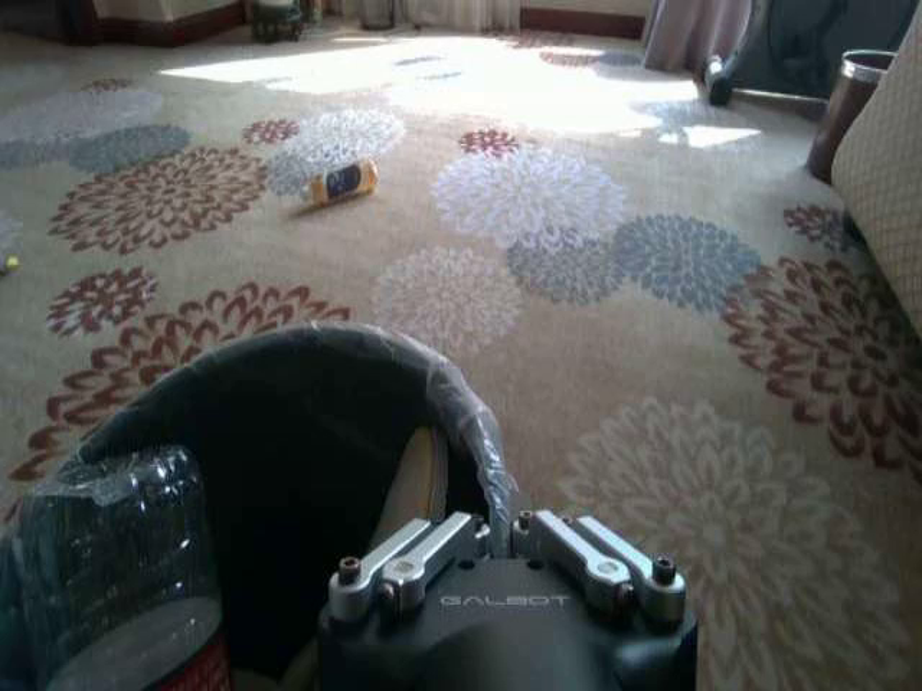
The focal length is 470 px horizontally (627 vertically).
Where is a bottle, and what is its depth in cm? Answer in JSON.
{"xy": [353, 180], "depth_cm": 134.5}
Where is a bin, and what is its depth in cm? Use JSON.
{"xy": [862, 71], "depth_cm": 133.4}
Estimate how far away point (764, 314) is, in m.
1.02
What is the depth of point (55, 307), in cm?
101.1
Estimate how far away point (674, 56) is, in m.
2.29
